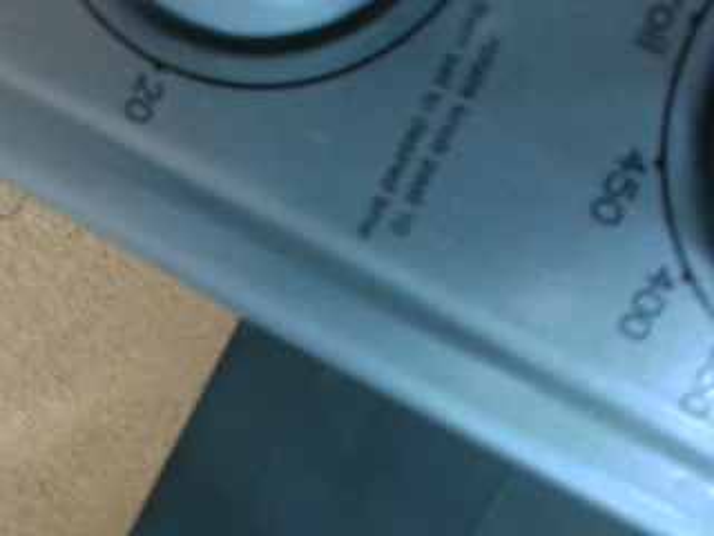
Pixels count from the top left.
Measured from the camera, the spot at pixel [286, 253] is 2.4 in away.
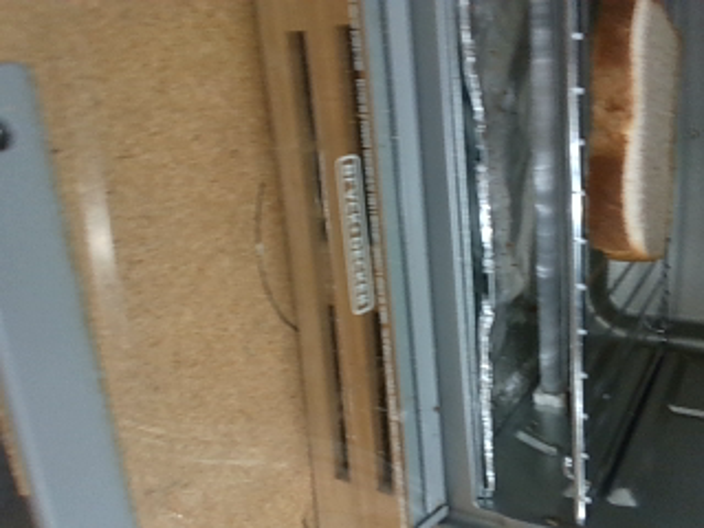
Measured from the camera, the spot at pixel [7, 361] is 5.6 in away.
